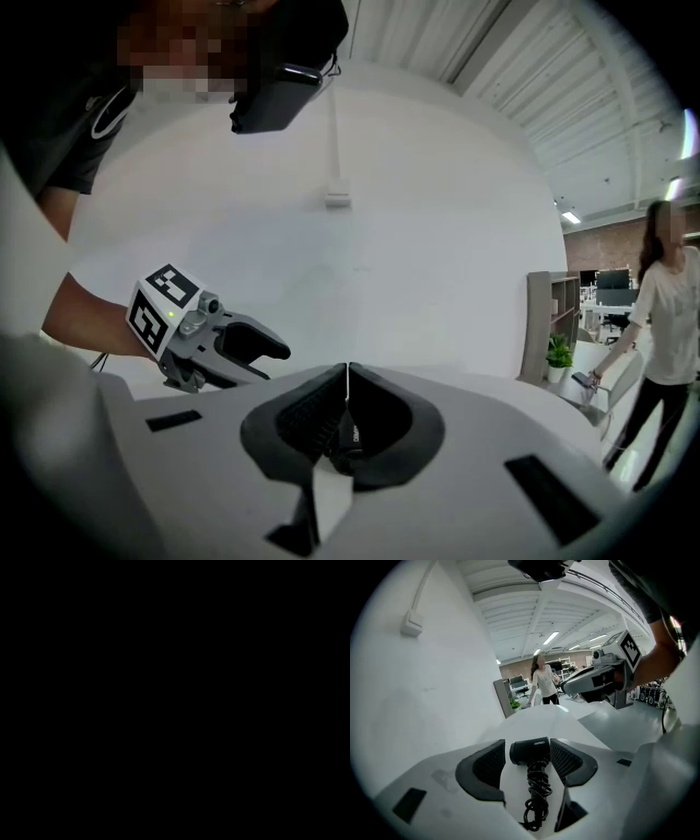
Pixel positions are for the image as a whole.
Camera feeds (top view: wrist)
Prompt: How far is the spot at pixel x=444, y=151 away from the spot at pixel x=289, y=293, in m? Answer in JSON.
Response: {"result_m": 0.938}

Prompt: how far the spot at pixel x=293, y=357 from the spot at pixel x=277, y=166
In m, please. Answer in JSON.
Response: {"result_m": 0.693}

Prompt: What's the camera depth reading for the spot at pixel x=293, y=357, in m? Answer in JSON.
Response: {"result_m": 0.511}

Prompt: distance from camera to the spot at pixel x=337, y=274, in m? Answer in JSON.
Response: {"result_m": 0.536}

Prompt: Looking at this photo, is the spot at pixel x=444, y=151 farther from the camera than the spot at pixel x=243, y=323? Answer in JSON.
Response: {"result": true}

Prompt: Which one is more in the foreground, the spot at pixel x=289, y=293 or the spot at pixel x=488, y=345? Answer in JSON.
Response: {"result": "spot at pixel x=289, y=293"}

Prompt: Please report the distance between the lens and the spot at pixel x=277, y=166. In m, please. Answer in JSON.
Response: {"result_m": 0.519}

